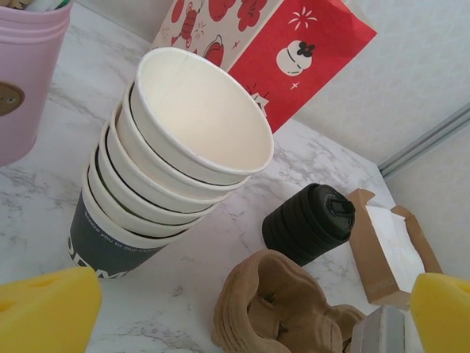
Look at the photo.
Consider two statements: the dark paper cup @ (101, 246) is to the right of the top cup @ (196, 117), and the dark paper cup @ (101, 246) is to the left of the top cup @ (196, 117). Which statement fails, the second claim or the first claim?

The first claim

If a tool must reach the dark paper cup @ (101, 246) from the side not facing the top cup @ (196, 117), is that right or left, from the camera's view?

Left

